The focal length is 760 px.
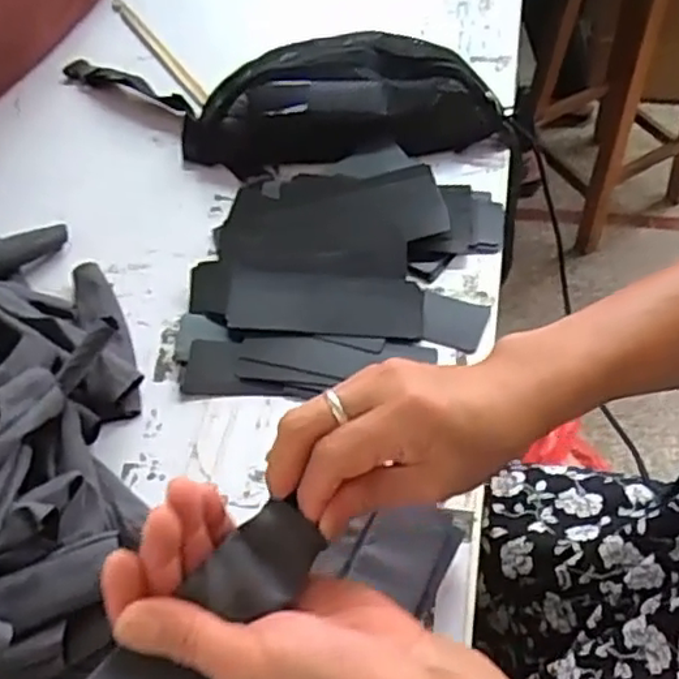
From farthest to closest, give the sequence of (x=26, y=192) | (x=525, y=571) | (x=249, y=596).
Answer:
1. (x=26, y=192)
2. (x=525, y=571)
3. (x=249, y=596)

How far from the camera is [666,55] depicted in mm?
1444

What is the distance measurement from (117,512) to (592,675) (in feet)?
1.04

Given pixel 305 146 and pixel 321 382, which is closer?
pixel 321 382

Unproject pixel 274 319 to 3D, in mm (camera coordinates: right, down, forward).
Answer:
(-51, -16, 601)

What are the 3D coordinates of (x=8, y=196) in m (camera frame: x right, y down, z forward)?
(-0.315, -0.137, 0.733)

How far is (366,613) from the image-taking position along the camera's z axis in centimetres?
32.2

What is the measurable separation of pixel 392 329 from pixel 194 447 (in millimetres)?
175

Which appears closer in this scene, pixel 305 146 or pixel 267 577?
pixel 267 577

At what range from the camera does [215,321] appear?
61.1cm

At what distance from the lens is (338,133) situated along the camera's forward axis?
0.71 metres

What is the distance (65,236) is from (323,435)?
441 mm

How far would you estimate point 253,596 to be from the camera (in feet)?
1.07

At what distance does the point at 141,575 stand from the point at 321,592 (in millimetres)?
76

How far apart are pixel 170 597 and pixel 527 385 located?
18.7 centimetres

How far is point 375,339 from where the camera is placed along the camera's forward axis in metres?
0.59

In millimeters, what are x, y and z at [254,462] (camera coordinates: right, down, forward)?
(-61, 88, 551)

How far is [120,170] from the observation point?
0.74 meters

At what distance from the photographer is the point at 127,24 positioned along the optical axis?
0.88 metres

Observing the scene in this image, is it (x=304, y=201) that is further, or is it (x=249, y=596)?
(x=304, y=201)

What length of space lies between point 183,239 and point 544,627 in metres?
0.44

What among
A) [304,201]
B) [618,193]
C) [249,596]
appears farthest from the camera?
[618,193]

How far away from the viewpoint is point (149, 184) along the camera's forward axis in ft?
2.36
